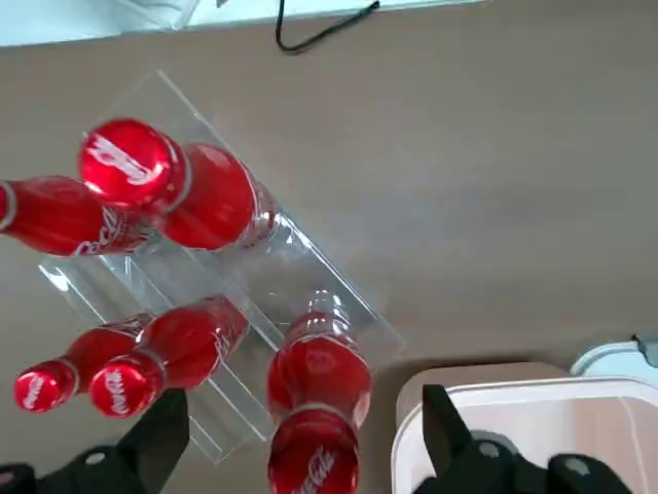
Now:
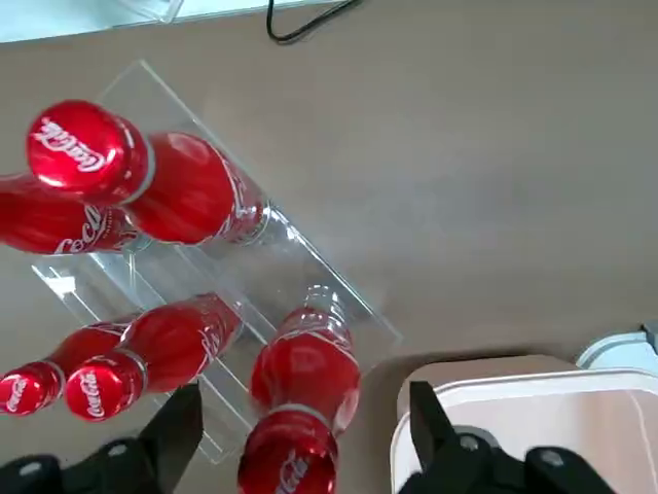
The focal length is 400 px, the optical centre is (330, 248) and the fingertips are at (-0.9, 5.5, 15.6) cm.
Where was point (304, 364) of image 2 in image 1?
[320, 366]
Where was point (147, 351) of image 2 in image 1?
[166, 352]
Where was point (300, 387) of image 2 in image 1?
[318, 388]
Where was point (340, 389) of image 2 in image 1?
[355, 390]
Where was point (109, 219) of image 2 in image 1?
[124, 223]
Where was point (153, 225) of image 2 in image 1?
[180, 233]
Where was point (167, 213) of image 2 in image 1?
[193, 221]
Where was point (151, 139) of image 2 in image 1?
[186, 153]
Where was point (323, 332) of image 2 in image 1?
[336, 336]
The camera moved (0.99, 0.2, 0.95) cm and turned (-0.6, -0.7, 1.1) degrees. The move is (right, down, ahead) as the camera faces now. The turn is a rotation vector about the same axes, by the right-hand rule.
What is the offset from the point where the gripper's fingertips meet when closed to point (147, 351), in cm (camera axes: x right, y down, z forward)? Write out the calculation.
In image 1: (166, 352)
Lens distortion: small
Corrected for the turn = (166, 352) rotated by (0.6, 0.7, -1.1) degrees = (174, 350)
Parallax in x = 174 - 147 = 27 px
Pixels from centre = 174 - 330 = -156 px
Depth = (focal length * move right - pixels from centre * move ahead) / parallax = (400 * 0.99 - (-156) * 0.95) / 27 = (396 - (-148.2)) / 27 = 544.2 / 27 = 20.2 cm
Right of the camera = (x - centre x) * depth / focal length = (147 - 330) * 20.2 / 400 = -9.2 cm
Down from the camera = (y - centre y) * depth / focal length = (351 - 248) * 20.2 / 400 = 5.2 cm
Offset = (right, down, depth) - fingertips = (-9.2, 5.2, 20.2) - (-0.9, 5.5, 15.6) = (-8.3, -0.3, 4.6) cm
Is that point where the fingertips would close? no
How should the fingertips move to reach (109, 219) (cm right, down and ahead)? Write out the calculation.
In image 1: (124, 223)
Lens distortion: small
Corrected for the turn = (124, 223) rotated by (0.6, 0.7, -1.1) degrees = (130, 223)
Parallax in x = 130 - 109 = 21 px
Pixels from centre = 130 - 330 = -200 px
Depth = (focal length * move right - pixels from centre * move ahead) / parallax = (400 * 0.99 - (-200) * 0.95) / 21 = (396 - (-190)) / 21 = 586 / 21 = 27.9 cm
Right of the camera ≈ -15.6 cm
Down from the camera ≈ -2.0 cm
Offset = (right, down, depth) - fingertips = (-15.6, -2.0, 27.9) - (-0.9, 5.5, 15.6) = (-14.7, -7.5, 12.3) cm
Is that point where the fingertips would close? no
